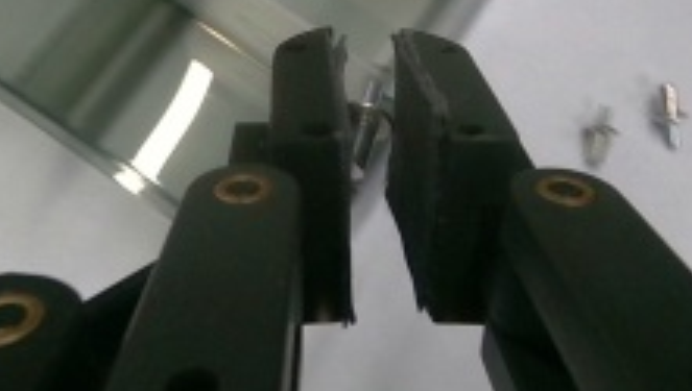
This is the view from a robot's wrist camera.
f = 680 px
### whats closer to the camera pixel column 474, row 151 or pixel column 477, row 364
1: pixel column 477, row 364
2: pixel column 474, row 151
2

### Which is the more faraway one, pixel column 167, row 42 or pixel column 518, row 320?
1: pixel column 518, row 320
2: pixel column 167, row 42
2

### Could you tell me how far apart pixel column 474, row 261 and pixel column 518, row 320 really are?
1.0 centimeters

### Say the depth of pixel column 474, row 261.
1: 4.3 centimeters
2: 1.9 centimeters
3: 0.9 centimeters
4: 9.3 centimeters
4

### Measure pixel column 477, row 364 to pixel column 383, row 386, straight line.
1: 9.5 centimeters
2: 5.0 centimeters
3: 18.0 centimeters
4: 2.6 centimeters
4

### How far does the camera sit from pixel column 537, row 39?
1: 20.4 centimeters
2: 29.4 centimeters
1

